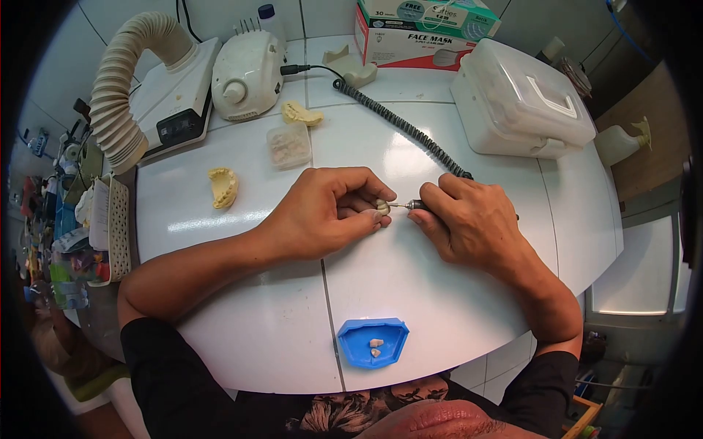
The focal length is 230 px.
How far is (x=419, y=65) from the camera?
316mm

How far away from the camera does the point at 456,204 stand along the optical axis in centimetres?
21.5

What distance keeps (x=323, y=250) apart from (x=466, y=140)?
268 mm

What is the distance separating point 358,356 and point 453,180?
0.240m

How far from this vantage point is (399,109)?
1.016 feet

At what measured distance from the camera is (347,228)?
0.697 ft

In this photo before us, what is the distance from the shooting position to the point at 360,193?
25.4cm

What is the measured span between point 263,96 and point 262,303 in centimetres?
27.7

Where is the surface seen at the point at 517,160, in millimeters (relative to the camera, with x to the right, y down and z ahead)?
(288, -92, 313)

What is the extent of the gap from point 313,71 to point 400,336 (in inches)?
16.33

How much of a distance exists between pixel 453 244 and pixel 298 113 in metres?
0.257

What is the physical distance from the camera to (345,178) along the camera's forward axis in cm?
21.3

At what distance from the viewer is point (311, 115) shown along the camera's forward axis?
0.277 metres

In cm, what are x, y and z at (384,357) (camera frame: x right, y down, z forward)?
(3.8, 18.1, 23.8)

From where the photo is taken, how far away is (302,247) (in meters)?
0.197

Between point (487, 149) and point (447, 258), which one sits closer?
point (447, 258)

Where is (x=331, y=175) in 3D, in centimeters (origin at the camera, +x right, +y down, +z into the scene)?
(-2.1, -3.5, 20.9)

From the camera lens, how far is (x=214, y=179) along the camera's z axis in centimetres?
25.8

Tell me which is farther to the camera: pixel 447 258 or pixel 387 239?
pixel 387 239

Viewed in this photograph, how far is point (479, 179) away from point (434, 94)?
156mm
